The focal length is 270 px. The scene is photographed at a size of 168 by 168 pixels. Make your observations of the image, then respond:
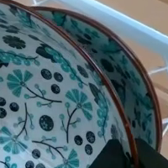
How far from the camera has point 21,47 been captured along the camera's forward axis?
5.32 inches

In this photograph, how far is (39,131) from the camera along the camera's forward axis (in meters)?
0.153

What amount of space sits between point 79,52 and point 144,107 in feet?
0.154

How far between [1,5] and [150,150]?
7.1cm

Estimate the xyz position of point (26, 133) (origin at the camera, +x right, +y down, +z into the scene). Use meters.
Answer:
(-0.033, 0.028, 0.156)

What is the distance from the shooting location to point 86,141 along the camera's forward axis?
0.135 meters

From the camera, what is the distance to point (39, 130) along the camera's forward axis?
15.3 cm

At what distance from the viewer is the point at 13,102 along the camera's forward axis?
0.512 ft

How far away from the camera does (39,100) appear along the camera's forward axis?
15.0cm

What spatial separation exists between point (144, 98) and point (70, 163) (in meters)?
0.053

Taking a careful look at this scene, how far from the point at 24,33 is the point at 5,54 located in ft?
0.082

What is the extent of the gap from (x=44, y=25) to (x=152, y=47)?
100mm

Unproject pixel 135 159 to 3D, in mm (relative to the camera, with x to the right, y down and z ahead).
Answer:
(16, 24, 84)

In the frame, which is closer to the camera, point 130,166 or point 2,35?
point 130,166

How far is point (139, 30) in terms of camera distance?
0.172 metres

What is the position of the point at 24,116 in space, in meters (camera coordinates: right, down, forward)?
(-0.033, 0.019, 0.155)

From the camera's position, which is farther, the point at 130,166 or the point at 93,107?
the point at 93,107

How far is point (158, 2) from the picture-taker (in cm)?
31.3

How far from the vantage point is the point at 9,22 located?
0.115 m
